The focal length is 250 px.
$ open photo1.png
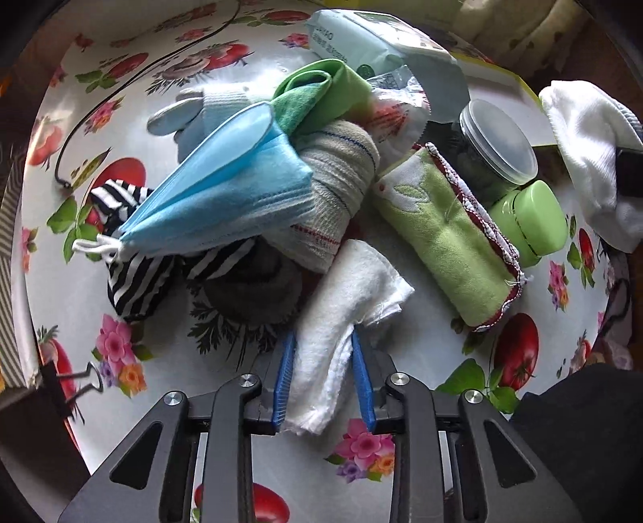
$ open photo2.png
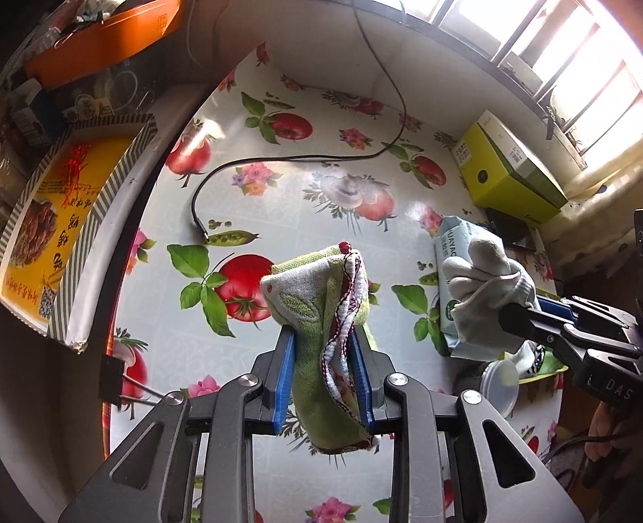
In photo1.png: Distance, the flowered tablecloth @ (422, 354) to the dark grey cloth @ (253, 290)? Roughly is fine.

~111 mm

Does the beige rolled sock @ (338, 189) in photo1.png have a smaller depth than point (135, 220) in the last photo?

Yes

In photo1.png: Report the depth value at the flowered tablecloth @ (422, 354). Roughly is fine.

~140 mm

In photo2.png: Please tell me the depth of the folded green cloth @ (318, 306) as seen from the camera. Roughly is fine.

~113 mm

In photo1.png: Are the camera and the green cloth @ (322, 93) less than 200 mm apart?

Yes

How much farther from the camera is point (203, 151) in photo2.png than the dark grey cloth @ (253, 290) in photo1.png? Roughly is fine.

120 mm

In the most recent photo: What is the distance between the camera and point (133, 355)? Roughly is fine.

~178 mm

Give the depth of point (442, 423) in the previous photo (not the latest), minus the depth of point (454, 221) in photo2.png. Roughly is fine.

-213 mm

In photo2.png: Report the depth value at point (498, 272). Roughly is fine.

~115 mm

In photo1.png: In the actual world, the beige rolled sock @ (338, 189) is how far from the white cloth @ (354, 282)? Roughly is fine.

~44 mm

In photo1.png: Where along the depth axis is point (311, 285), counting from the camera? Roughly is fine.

~141 mm

